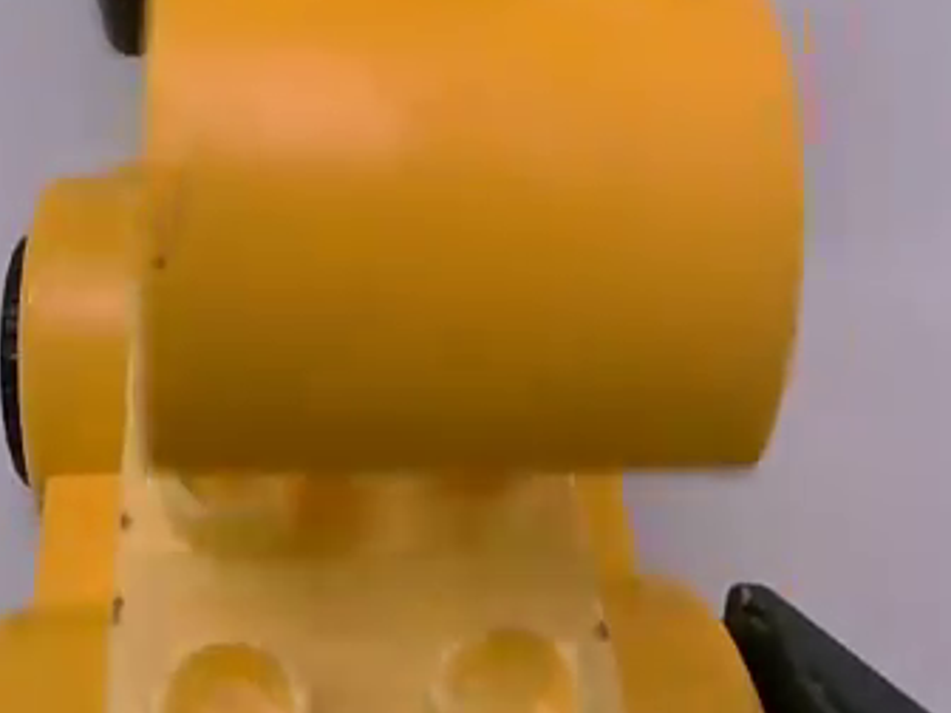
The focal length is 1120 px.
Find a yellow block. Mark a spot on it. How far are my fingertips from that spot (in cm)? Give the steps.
Where the fingertips would meet: at (362, 654), depth ≈ 9.5 cm
Yellow block: at (474, 222), depth ≈ 5.3 cm
Forward = object depth - fingertip depth = 5.3 - 9.5 = -4.2 cm
Right of the fingertips ≈ 0.5 cm
Down from the fingertips ≈ -3.6 cm
Straight-line distance = sqrt(forward^2 + right^2 + down^2) = sqrt((-4.2)^2 + 0.5^2 + (-3.6)^2) = 5.6 cm
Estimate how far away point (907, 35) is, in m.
0.183
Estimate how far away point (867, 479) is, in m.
0.124
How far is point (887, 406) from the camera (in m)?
0.131
